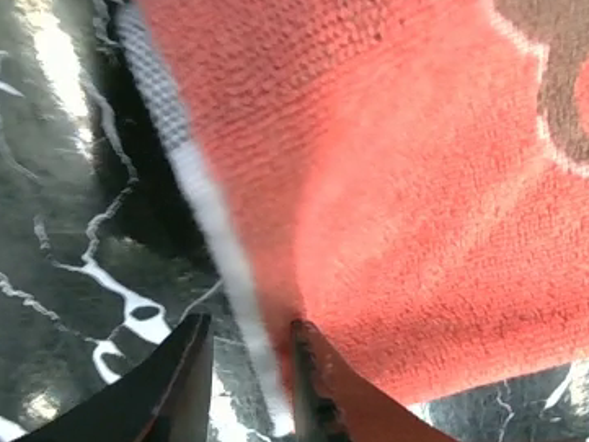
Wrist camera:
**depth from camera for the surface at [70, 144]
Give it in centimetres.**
13.4 centimetres

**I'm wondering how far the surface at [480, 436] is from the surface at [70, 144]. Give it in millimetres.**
158 millimetres

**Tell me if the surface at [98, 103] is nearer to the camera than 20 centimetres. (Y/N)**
Y

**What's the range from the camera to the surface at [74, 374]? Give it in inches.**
6.6 inches

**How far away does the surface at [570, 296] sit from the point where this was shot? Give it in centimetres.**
14.9 centimetres

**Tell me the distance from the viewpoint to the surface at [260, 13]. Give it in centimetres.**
10.9 centimetres

